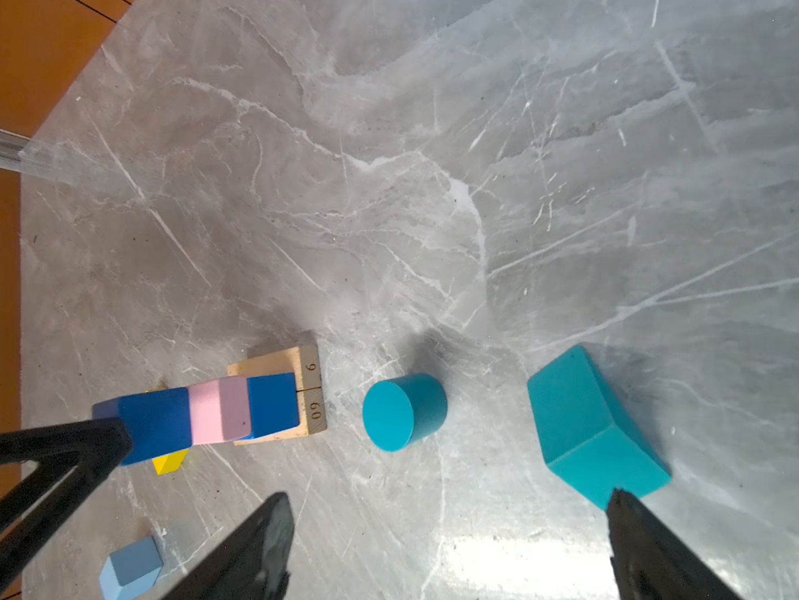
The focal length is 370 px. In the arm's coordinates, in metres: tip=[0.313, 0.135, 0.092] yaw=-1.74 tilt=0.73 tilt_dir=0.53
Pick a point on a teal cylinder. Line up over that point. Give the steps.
Teal cylinder: at (404, 410)
Spot straight below the gripper: (536, 434)
Offset right in the image ≈ -0.050 m
Offset up in the image ≈ 0.011 m
Image right, in the arm's axes = (cos(yaw), sin(yaw)) = (cos(-1.74), sin(-1.74)) = (-0.168, -0.986)
Image up, in the arm's axes = (-sin(yaw), cos(yaw)) = (0.986, -0.168)
Move = offset right × image right + offset up × image up = -0.050 × (-0.168, -0.986) + 0.011 × (0.986, -0.168) = (0.019, 0.047) m
New position = tip + move = (0.313, 0.135) + (0.019, 0.047) = (0.332, 0.182) m
Distance to move = √(0.019² + 0.047²) = 0.051 m
Lined up before moving (within 0.02 m)? 0.051 ≥ 0.02, so no
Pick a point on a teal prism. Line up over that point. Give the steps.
Teal prism: at (596, 428)
Spot straight below the gripper: (536, 434)
Offset right in the image ≈ 0.029 m
Offset up in the image ≈ 0.012 m
Image right, in the arm's axes = (cos(yaw), sin(yaw)) = (cos(-1.74), sin(-1.74)) = (-0.168, -0.986)
Image up, in the arm's axes = (-sin(yaw), cos(yaw)) = (0.986, -0.168)
Move = offset right × image right + offset up × image up = 0.029 × (-0.168, -0.986) + 0.012 × (0.986, -0.168) = (0.007, -0.031) m
New position = tip + move = (0.313, 0.135) + (0.007, -0.031) = (0.320, 0.104) m
Distance to move = √(0.007² + (-0.031)²) = 0.032 m
Lined up before moving (within 0.02 m)? 0.032 ≥ 0.02, so no
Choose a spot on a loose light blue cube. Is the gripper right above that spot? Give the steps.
Loose light blue cube: at (130, 570)
Spot straight below the gripper: (536, 434)
Offset right in the image ≈ -0.334 m
Offset up in the image ≈ -0.138 m
Image right, in the arm's axes = (cos(yaw), sin(yaw)) = (cos(-1.74), sin(-1.74)) = (-0.168, -0.986)
Image up, in the arm's axes = (-sin(yaw), cos(yaw)) = (0.986, -0.168)
Move = offset right × image right + offset up × image up = -0.334 × (-0.168, -0.986) + (-0.138) × (0.986, -0.168) = (-0.080, 0.353) m
New position = tip + move = (0.313, 0.135) + (-0.080, 0.353) = (0.233, 0.488) m
Distance to move = √((-0.080)² + 0.353²) = 0.362 m
Lined up (within 0.02 m)? 0.362 ≥ 0.02, so no
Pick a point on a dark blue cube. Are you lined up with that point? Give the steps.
Dark blue cube: at (159, 419)
Spot straight below the gripper: (536, 434)
Offset right in the image ≈ -0.165 m
Offset up in the image ≈ 0.004 m
Image right, in the arm's axes = (cos(yaw), sin(yaw)) = (cos(-1.74), sin(-1.74)) = (-0.168, -0.986)
Image up, in the arm's axes = (-sin(yaw), cos(yaw)) = (0.986, -0.168)
Move = offset right × image right + offset up × image up = -0.165 × (-0.168, -0.986) + 0.004 × (0.986, -0.168) = (0.032, 0.162) m
New position = tip + move = (0.313, 0.135) + (0.032, 0.162) = (0.345, 0.297) m
Distance to move = √(0.032² + 0.162²) = 0.165 m
Lined up (within 0.02 m)? 0.165 ≥ 0.02, so no
